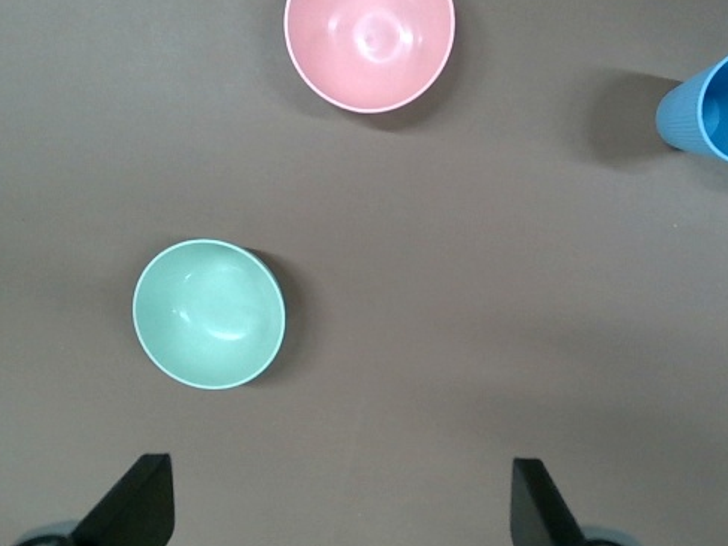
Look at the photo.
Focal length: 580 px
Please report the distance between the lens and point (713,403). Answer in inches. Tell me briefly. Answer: Point (713,403) has a depth from the camera of 21.2 in.
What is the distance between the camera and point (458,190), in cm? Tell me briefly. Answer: The depth of point (458,190) is 52.2 cm.
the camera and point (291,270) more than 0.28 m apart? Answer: yep
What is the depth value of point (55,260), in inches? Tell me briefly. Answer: In this image, the depth of point (55,260) is roughly 22.4 in.
